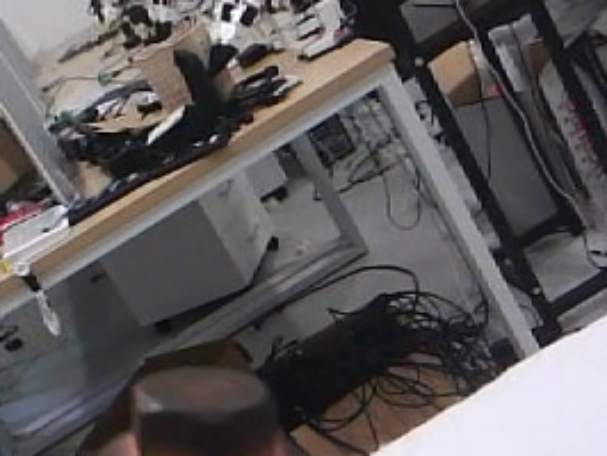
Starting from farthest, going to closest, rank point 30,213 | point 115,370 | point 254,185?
point 254,185, point 115,370, point 30,213

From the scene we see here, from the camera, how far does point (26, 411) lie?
335.4 cm

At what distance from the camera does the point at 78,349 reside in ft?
11.790

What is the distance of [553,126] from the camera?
2578mm

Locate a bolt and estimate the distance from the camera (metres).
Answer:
[192, 432], 0.103 metres

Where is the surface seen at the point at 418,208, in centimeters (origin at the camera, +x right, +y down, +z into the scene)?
(32.9, -5.6, 324.5)

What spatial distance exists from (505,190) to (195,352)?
0.807 m

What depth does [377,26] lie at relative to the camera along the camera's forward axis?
2.053 metres

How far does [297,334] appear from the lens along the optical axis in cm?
294.8

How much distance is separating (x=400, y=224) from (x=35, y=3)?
87.90 inches

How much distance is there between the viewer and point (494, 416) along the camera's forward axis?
77.9 centimetres

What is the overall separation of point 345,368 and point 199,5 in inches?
47.47

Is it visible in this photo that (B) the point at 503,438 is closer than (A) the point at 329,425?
Yes

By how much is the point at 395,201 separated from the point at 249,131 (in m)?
1.565

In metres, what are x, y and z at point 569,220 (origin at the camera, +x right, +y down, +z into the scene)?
(0.601, -0.018, 2.611)

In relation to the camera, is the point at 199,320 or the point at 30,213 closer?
the point at 30,213

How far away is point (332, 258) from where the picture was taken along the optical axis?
3208mm

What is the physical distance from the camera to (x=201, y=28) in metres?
2.090
